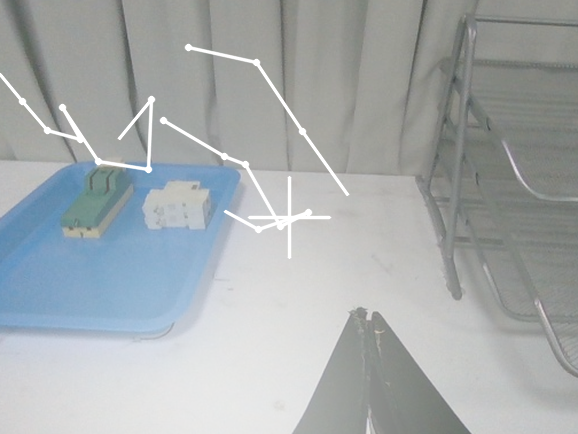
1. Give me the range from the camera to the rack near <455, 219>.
50.8 cm
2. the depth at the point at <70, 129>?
72.1 cm
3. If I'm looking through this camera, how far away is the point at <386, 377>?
7.6 cm
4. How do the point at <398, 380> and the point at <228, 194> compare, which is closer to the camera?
The point at <398, 380>
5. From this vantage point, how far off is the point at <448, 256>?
52.2 cm
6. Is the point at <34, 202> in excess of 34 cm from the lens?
Yes
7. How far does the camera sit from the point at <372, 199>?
66.6 cm
